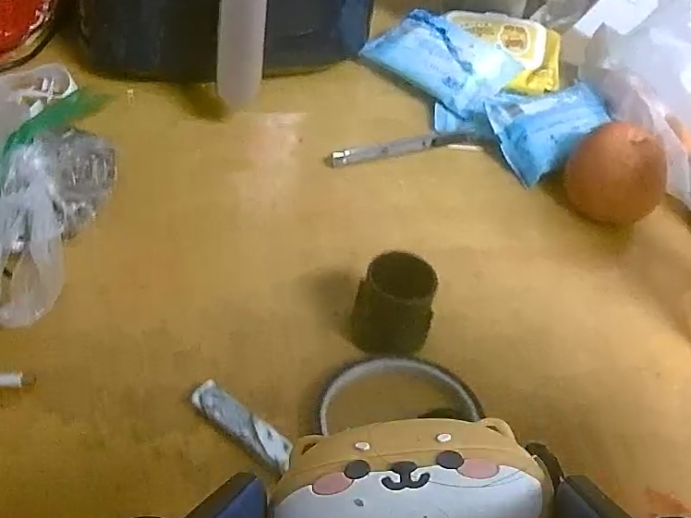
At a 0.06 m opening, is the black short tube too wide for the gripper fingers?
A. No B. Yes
A
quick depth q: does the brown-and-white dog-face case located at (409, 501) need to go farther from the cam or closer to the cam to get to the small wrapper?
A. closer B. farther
B
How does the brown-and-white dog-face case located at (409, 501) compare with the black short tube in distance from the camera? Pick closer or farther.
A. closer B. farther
A
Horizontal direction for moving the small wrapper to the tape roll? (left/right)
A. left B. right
B
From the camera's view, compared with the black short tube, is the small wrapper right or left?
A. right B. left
B
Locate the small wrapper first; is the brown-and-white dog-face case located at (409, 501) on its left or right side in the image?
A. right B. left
A
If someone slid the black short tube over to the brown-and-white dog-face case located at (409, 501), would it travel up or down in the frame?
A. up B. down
B
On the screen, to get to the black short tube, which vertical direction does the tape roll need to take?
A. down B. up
B
